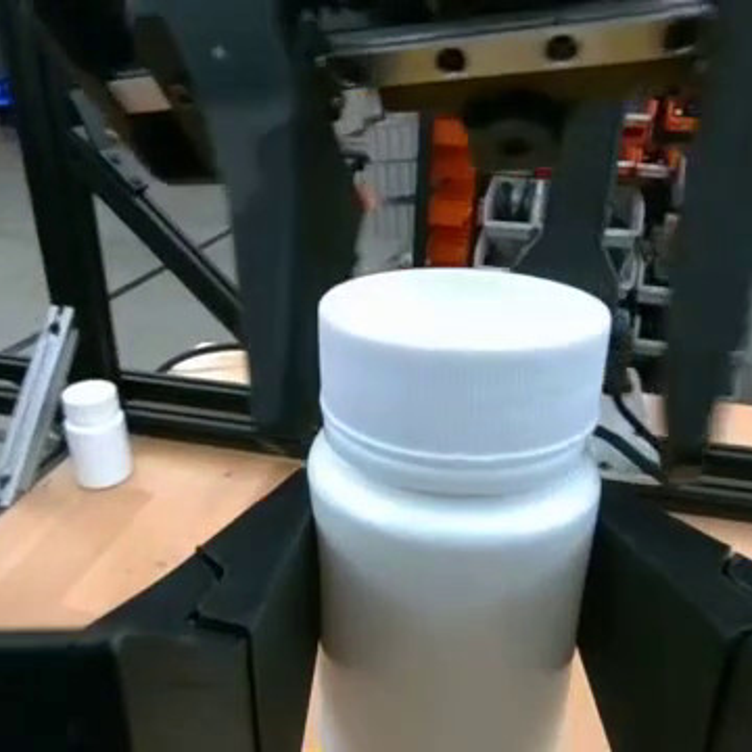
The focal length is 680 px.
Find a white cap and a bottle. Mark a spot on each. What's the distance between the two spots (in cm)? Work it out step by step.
White cap: at (462, 347), depth ~ 7.0 cm
Bottle: at (454, 477), depth ~ 7.5 cm
Gap across the image ~ 1.4 cm
Depth gap = 7.5 - 7.0 = 0.5 cm
Straight-line distance = sqrt(gap across the image**2 + depth gap**2) = sqrt(1.4**2 + 0.5**2) = 1.5 cm
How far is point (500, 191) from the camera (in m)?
2.10
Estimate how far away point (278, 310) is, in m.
0.10
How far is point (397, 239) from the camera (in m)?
2.65
